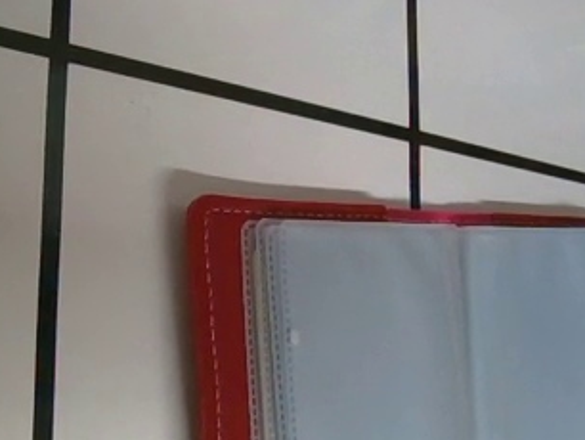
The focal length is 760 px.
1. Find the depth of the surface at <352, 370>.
It's 172 mm away.
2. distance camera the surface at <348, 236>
The surface at <348, 236> sits about 176 mm away.
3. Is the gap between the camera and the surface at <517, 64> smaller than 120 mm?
no
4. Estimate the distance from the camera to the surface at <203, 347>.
Around 152 mm.
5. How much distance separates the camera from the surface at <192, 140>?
166 mm from the camera.
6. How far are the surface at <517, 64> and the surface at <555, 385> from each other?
99 mm or so.
